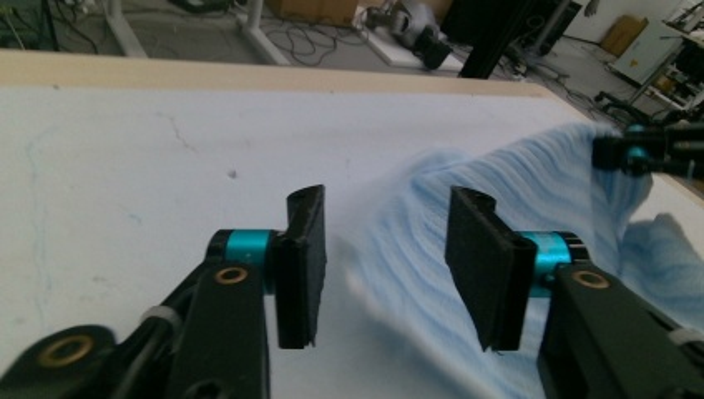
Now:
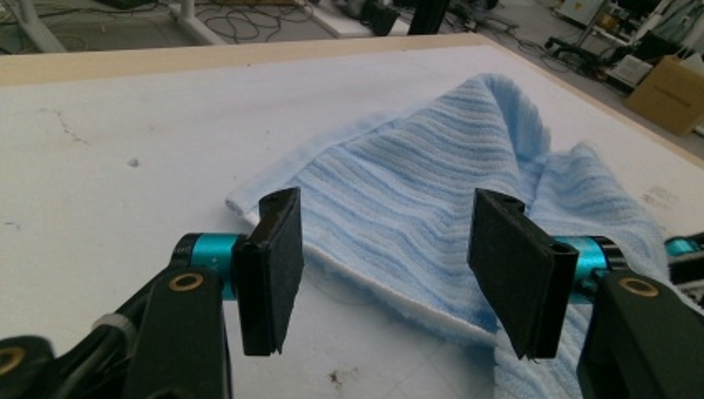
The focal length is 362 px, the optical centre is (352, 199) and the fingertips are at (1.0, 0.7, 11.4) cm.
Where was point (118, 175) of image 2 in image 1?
[220, 184]
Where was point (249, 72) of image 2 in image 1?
[331, 99]
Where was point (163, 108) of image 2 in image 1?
[257, 125]
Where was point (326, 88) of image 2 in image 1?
[400, 124]
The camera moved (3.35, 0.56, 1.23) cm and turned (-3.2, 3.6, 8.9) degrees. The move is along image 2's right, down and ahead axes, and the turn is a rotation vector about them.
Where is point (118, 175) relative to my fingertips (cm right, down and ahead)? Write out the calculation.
Same point in image 1: (220, 184)
Lens distortion: small
Without the rotation = (220, 184) rotated by (3.2, -3.6, -8.9) degrees = (191, 186)
Shift in x = 191 − 118 = 73 px
Pixels from centre = 191 − 352 = -161 px
Depth = (focal length × move right − pixels from centre × move ahead) ÷ shift = (362 × 3.35 − (-161) × 1.23) ÷ 73 = (1212.7 − (-198.03)) ÷ 73 = 1410.73 ÷ 73 = 19.3 cm
Right of the camera = (x − centre x) × depth ÷ focal length = (118 − 352) × 19.3 ÷ 362 = -12.5 cm
Down from the camera = (y − centre y) × depth ÷ focal length = (175 − 199) × 19.3 ÷ 362 = -1.3 cm
Offset = (right, down, depth) − fingertips = (-12.5, -1.3, 19.3) − (1.0, 0.7, 11.4) = (-13.5, -2.0, 7.9) cm
Between the fingers? no
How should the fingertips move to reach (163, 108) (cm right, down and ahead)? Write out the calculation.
Same point in image 1: (257, 125)
Lens distortion: small
Without the rotation = (257, 125) rotated by (3.2, -3.6, -8.9) degrees = (219, 120)
Shift in x = 219 − 163 = 56 px
Pixels from centre = 219 − 352 = -133 px
Depth = (focal length × move right − pixels from centre × move ahead) ÷ shift = (362 × 3.35 − (-133) × 1.23) ÷ 56 = (1212.7 − (-163.59)) ÷ 56 = 1376.29 ÷ 56 = 24.6 cm
Right of the camera = (x − centre x) × depth ÷ focal length = (163 − 352) × 24.6 ÷ 362 = -12.8 cm
Down from the camera = (y − centre y) × depth ÷ focal length = (108 − 199) × 24.6 ÷ 362 = -6.2 cm
Offset = (right, down, depth) − fingertips = (-12.8, -6.2, 24.6) − (1.0, 0.7, 11.4) = (-13.8, -6.9, 13.2) cm
Between the fingers? no
